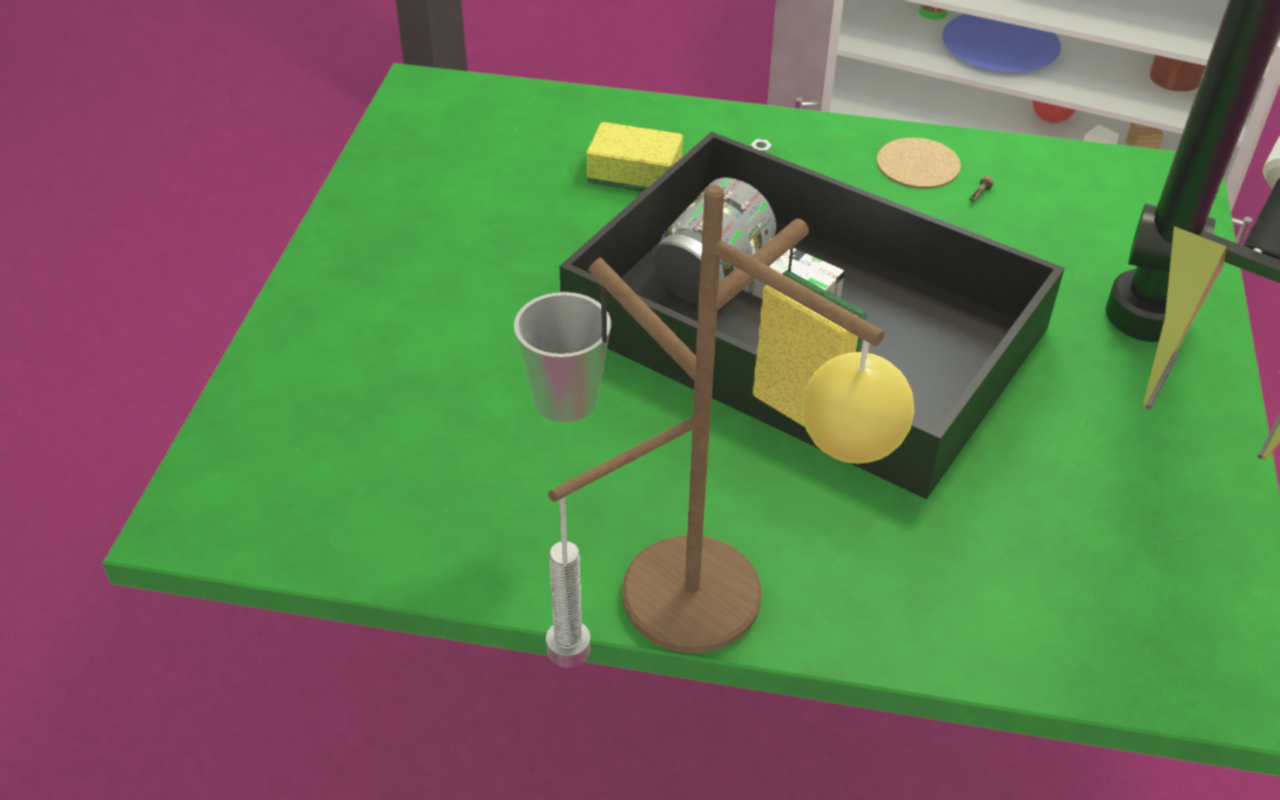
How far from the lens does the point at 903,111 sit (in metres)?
2.649

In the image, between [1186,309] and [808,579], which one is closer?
[1186,309]

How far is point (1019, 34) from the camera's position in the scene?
2.586 metres

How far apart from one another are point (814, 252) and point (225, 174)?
1.659m

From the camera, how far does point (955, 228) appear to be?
1.331m

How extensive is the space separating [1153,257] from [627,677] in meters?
0.955

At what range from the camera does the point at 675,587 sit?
110.6 cm

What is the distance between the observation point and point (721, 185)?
1.353 metres

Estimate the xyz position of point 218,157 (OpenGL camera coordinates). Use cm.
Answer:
(-82.3, 47.4, -277.0)

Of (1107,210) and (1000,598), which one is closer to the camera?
(1000,598)

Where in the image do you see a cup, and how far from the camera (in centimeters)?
[562, 375], 101.1 centimeters

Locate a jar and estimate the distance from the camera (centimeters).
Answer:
(738, 231), 132.5 centimeters

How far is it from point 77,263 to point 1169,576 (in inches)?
80.33

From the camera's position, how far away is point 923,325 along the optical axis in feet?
4.402

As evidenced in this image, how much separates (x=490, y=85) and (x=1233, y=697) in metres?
1.025

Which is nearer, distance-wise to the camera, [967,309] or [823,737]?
[967,309]

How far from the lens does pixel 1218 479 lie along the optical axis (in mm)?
1210

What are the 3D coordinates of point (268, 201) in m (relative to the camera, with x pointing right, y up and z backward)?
(-0.700, 0.374, -2.672)

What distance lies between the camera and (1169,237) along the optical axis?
1.260 m
